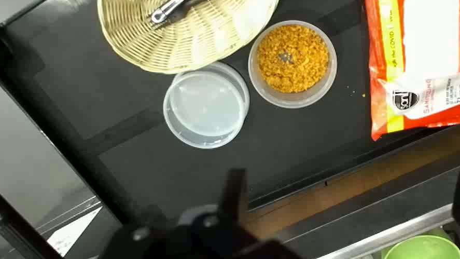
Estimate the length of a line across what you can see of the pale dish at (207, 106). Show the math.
Actual size ≈ 13.4 cm
Edge pixels: (165, 121), (249, 94)
Size in pixels = sqrt((249 - 165)^2 + (121 - 94)^2) = 88 px
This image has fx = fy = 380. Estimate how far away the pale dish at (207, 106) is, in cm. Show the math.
Depth = focal length * actual size / size in pixels = 380 * 13.4 / 88 = 57.9 cm
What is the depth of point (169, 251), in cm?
10.8
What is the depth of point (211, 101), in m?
0.563
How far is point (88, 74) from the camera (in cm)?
55.5
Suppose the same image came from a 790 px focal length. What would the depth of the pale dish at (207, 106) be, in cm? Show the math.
Depth = focal length * actual size / size in pixels = 790 * 13.4 / 88 = 120.3 cm
